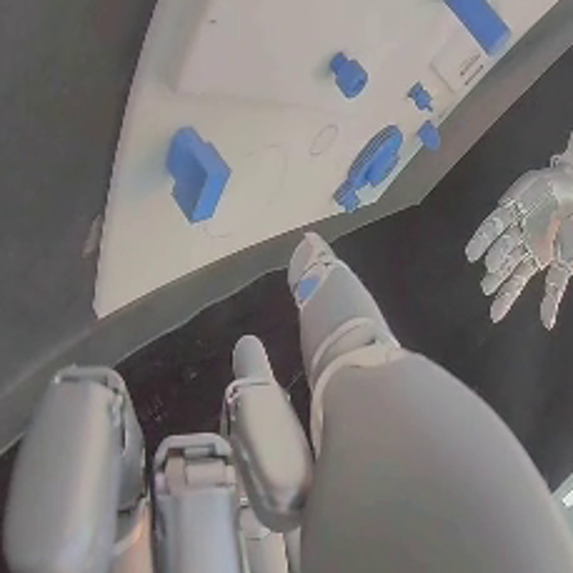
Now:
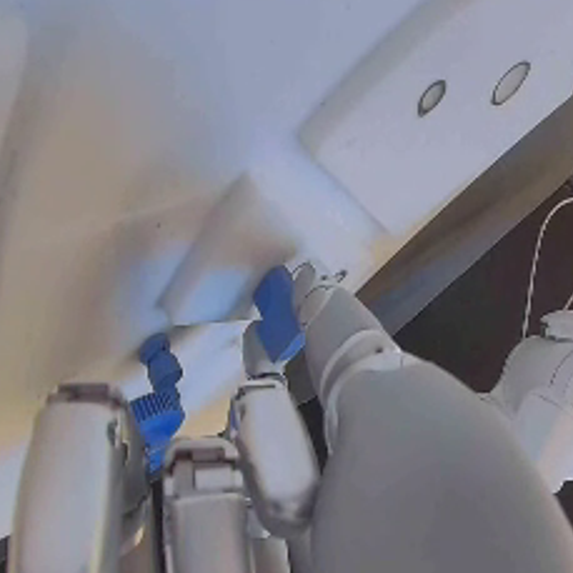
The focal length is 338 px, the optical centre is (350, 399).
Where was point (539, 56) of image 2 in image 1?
out of view
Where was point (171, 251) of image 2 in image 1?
[445, 38]
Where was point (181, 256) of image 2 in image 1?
[446, 42]
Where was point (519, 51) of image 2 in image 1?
out of view
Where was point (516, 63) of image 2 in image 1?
out of view
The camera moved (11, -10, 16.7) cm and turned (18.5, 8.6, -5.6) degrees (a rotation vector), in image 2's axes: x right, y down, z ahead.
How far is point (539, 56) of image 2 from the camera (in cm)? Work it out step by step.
Match in image 1: out of view, so can't triangulate
Depth ≈ 10.6 cm
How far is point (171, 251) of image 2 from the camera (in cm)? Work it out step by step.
Match in image 1: (445, 38)
Lens distortion: too large to triangulate
Depth ≈ 9.2 cm
